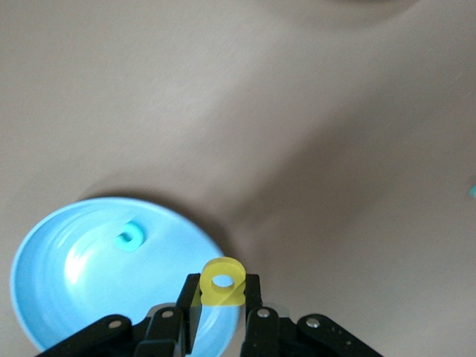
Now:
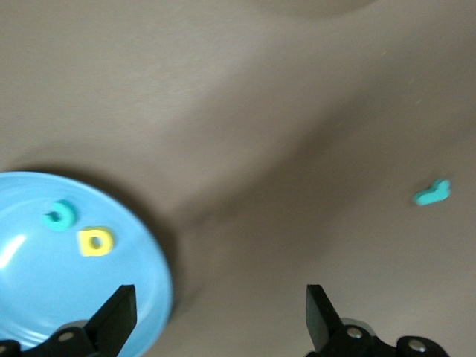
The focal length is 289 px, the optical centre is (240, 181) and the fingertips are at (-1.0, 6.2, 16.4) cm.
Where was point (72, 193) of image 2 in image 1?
[139, 212]
